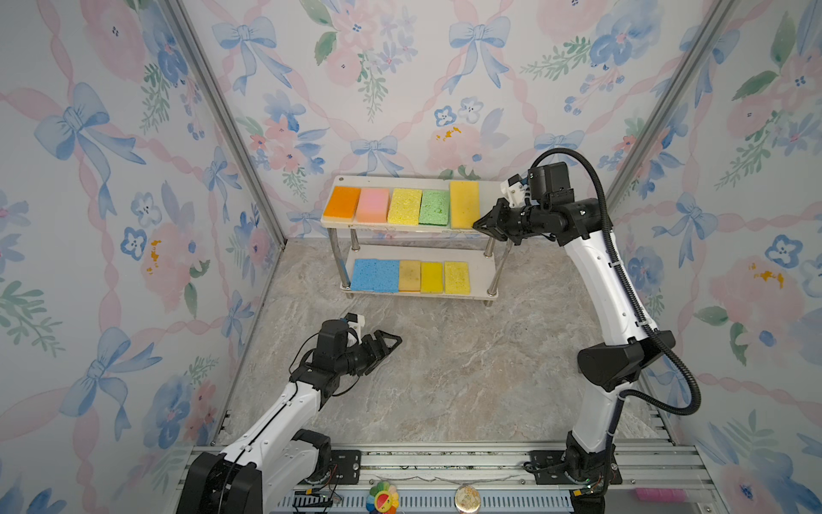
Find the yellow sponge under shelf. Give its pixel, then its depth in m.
(457, 274), 1.035 m
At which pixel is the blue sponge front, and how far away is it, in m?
(388, 269), 1.043 m
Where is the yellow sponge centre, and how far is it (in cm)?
(409, 270), 102.9 cm
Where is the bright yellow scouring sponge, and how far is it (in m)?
(432, 275), 1.026 m
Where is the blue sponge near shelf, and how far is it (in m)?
(370, 275), 1.028 m
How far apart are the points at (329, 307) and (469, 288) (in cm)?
45.4
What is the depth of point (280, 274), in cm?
113.5
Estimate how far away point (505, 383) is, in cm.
88.8
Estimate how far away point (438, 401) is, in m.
0.858
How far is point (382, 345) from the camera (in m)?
0.741
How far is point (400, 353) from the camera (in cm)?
94.4
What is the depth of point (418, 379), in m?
0.895
